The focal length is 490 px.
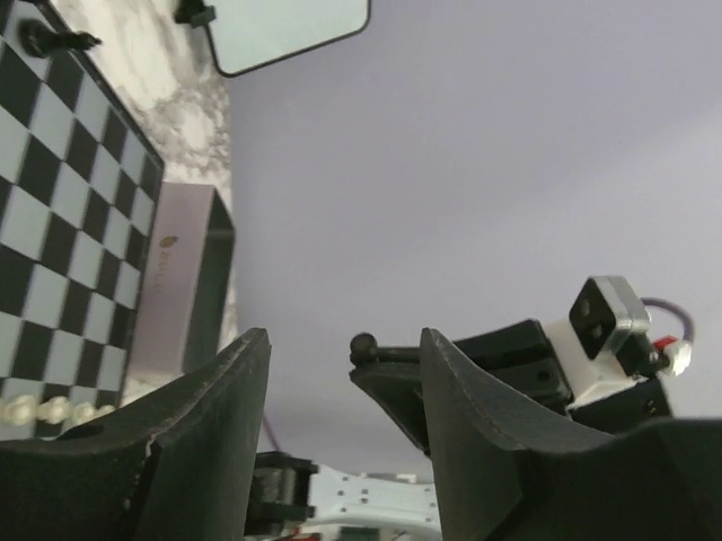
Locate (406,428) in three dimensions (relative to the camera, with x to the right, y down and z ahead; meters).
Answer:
(0.029, 0.100, 0.308)

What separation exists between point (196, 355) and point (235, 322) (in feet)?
0.881

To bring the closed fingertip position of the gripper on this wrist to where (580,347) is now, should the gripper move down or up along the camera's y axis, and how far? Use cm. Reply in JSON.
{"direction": "down", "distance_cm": 2.8}

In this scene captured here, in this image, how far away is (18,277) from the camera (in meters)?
0.260

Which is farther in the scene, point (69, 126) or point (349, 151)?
point (349, 151)

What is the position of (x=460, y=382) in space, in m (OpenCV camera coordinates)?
(0.020, 0.023, 0.098)

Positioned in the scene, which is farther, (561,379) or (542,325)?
(542,325)

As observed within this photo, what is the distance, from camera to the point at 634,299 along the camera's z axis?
0.962ft

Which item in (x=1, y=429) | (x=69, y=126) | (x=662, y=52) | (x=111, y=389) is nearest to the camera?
(x=1, y=429)

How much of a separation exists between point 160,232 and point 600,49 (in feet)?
2.093

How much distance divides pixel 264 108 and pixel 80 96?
438mm

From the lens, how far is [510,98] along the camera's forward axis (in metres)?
0.712

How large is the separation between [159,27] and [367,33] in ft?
1.061

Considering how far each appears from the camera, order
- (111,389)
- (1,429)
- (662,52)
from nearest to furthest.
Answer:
(1,429) < (111,389) < (662,52)

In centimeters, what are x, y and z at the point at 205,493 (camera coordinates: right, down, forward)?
(-2.9, 4.1, 9.0)

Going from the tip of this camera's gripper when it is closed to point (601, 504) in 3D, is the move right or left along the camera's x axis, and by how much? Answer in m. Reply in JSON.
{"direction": "right", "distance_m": 0.028}

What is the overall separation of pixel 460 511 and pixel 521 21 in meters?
0.736

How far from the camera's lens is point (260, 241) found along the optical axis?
31.31 inches

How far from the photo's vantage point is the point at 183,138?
0.529 metres

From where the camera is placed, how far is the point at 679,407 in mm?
874

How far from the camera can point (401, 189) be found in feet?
2.496

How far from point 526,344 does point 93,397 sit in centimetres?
29.7

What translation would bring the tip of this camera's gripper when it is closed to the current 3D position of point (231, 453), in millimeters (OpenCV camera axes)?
(-23, 20, -42)

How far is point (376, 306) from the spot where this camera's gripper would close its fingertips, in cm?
68.0

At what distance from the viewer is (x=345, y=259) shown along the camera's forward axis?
0.801m

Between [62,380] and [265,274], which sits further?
[265,274]

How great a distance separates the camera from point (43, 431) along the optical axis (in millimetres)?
286
